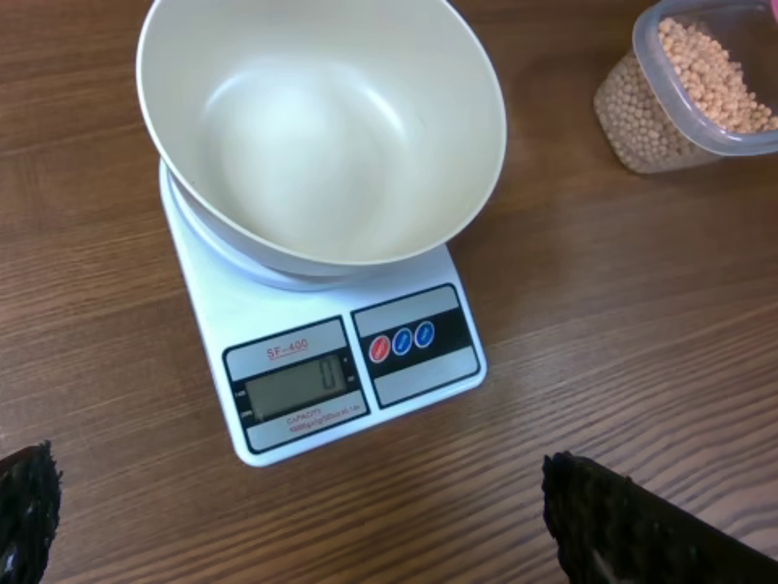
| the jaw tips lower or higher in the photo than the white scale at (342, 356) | lower |
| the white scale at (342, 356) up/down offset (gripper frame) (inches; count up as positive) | -3.2 |
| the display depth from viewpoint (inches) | 10.8 |
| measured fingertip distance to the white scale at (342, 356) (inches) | 7.4 |
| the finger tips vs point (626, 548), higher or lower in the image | higher |
